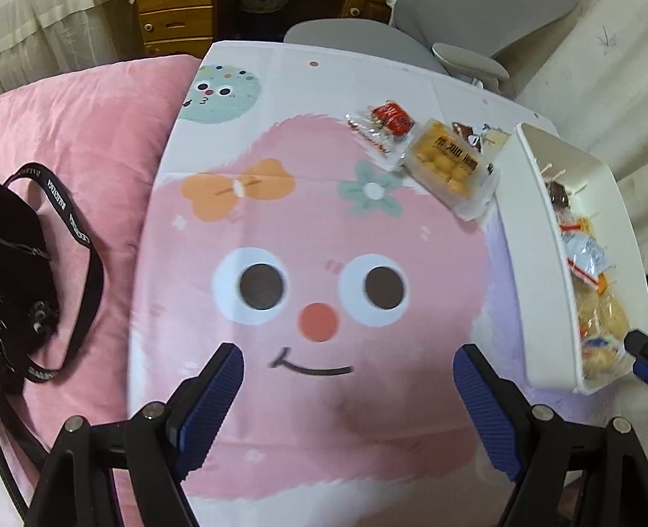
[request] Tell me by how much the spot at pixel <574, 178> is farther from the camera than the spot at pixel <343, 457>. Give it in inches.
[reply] 5.8 in
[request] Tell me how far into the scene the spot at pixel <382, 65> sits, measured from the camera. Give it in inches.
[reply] 16.1 in
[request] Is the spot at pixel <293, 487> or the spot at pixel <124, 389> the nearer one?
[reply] The spot at pixel <293, 487>
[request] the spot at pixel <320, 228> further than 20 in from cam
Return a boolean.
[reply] False
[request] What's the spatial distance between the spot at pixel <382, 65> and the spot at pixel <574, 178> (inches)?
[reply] 14.6 in
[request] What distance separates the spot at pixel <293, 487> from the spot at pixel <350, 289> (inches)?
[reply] 7.4 in
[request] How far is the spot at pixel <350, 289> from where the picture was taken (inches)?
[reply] 11.1 in
